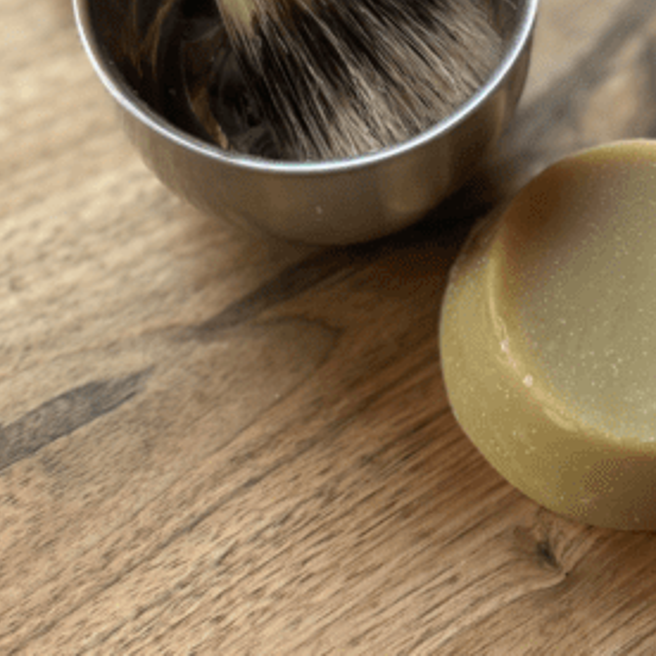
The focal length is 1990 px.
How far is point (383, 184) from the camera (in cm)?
33.0
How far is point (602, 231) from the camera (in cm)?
34.5
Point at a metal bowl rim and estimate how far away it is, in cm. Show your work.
Location: (267, 165)
Edges: (91, 60), (514, 65)
Size in the image = sqrt((514 - 91)^2 + (65 - 60)^2) = 423 px
Physical size ≈ 7.0 cm
Distance from the camera = focal length * physical size / size in the image = 1990 * 7.0 / 423 = 32.9 cm
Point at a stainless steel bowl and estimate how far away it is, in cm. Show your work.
Location: (295, 191)
Edges: (91, 58), (505, 124)
Size in the image = sqrt((505 - 91)^2 + (124 - 58)^2) = 419 px
Physical size ≈ 7.1 cm
Distance from the camera = focal length * physical size / size in the image = 1990 * 7.1 / 419 = 33.7 cm
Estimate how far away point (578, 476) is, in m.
0.334
